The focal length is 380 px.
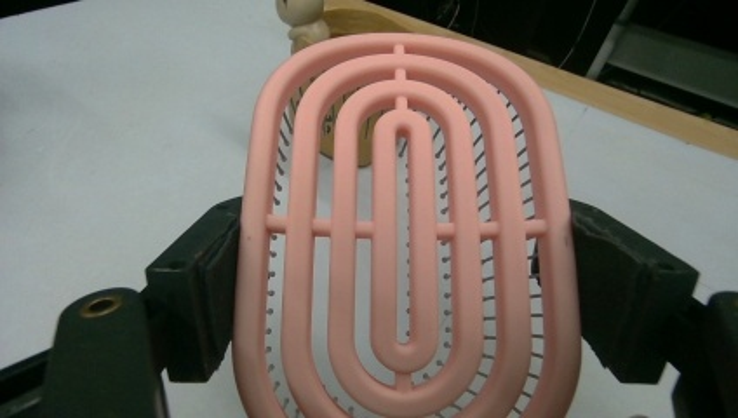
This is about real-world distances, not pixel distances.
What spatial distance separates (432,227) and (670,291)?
4.1cm

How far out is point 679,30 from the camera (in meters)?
1.248

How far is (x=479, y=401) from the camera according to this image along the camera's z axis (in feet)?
0.221

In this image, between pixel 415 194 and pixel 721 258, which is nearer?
pixel 415 194

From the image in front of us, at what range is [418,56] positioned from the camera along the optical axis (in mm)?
92

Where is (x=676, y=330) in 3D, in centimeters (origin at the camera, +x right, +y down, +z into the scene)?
(4.9, 1.9, 6.0)

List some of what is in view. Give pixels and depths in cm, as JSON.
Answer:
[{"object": "pot", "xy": [335, 53], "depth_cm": 9.4}]

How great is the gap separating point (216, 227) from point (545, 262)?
6.3 centimetres

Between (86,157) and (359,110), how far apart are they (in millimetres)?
246

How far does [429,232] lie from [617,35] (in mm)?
1640

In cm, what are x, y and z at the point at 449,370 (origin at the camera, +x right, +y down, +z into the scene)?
(1.6, 3.1, 7.2)

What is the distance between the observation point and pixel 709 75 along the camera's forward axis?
1.255 meters

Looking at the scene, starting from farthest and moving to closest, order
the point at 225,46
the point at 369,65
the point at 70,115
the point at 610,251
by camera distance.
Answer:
the point at 225,46, the point at 70,115, the point at 369,65, the point at 610,251

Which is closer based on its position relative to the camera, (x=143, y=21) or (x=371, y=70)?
(x=371, y=70)

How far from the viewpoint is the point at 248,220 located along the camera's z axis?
7.3 centimetres

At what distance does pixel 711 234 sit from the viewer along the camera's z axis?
0.234 m

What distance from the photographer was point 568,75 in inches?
15.88

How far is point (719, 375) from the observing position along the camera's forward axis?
0.052 meters
